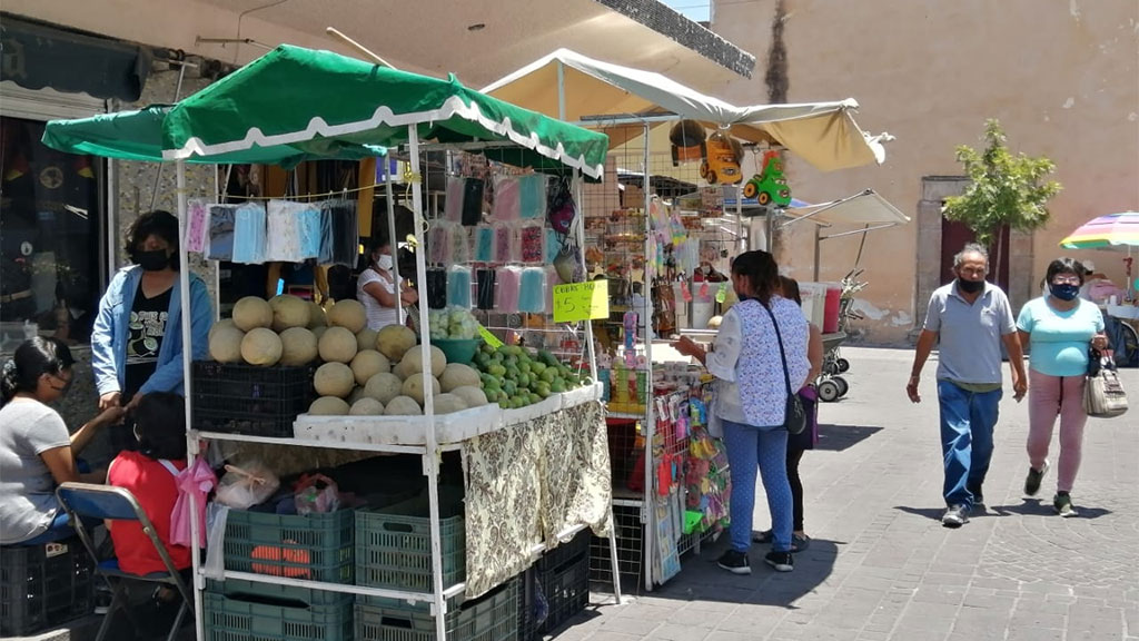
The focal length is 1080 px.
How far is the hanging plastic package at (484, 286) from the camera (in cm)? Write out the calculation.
Edges: (485, 268), (485, 310)
Actual span: about 20.2 cm
Apparent span = 310 - 268 = 42 px
Distance from the camera = focal length * actual span / apparent span = 1080 * 20.2 / 42 = 519.4 cm
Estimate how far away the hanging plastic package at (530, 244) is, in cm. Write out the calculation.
Edges: (532, 225), (532, 262)
Actual span: about 18.2 cm
Apparent span = 262 - 225 = 37 px
Distance from the camera = focal length * actual span / apparent span = 1080 * 18.2 / 37 = 531.2 cm
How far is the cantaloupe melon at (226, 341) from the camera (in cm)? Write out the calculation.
Edges: (226, 320), (226, 363)
Actual span: about 17.2 cm
Apparent span = 363 - 320 = 43 px
Distance from the camera = focal length * actual span / apparent span = 1080 * 17.2 / 43 = 432.0 cm
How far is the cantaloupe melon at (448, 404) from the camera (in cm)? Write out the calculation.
Edges: (433, 407), (467, 403)
Actual span: about 13.3 cm
Apparent span = sqrt((467 - 433)^2 + (407 - 403)^2) = 34 px
Distance from the camera = focal length * actual span / apparent span = 1080 * 13.3 / 34 = 422.5 cm
